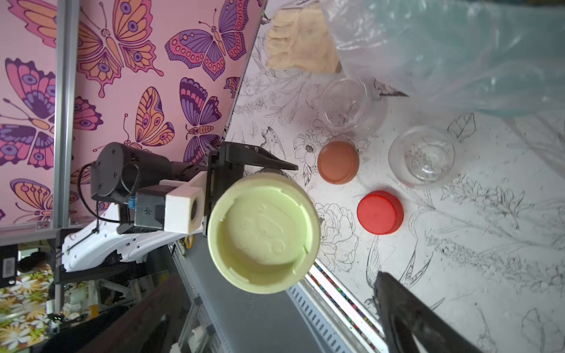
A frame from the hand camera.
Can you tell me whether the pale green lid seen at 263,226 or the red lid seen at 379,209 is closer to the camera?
The pale green lid, it seems.
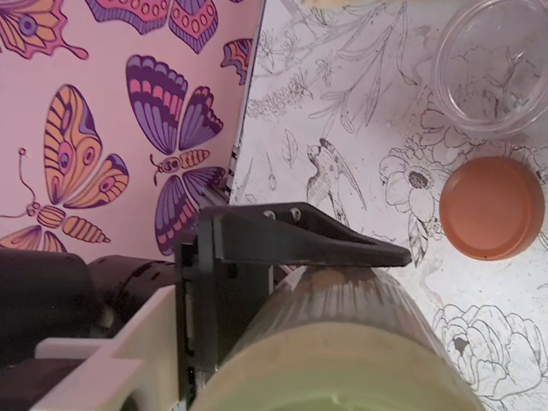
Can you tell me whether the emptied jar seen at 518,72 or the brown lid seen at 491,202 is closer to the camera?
The emptied jar, it seems.
